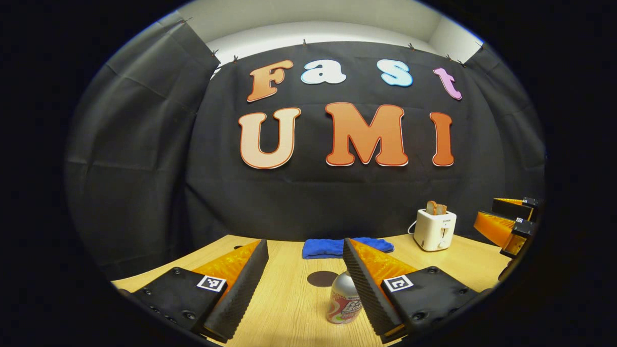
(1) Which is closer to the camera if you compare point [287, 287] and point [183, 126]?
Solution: point [287, 287]
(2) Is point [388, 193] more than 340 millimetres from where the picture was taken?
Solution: yes
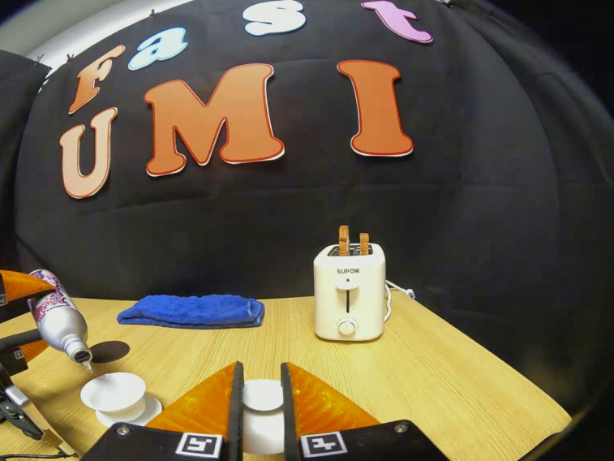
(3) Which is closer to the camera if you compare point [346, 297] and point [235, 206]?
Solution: point [346, 297]
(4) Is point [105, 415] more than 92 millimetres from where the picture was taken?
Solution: yes
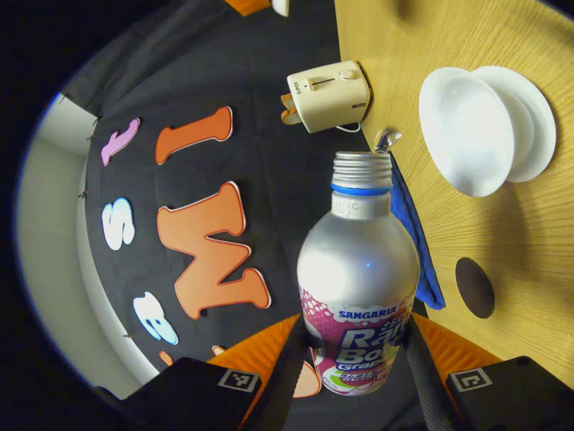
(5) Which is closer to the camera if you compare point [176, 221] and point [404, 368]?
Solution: point [404, 368]
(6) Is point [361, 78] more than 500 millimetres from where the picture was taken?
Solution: no
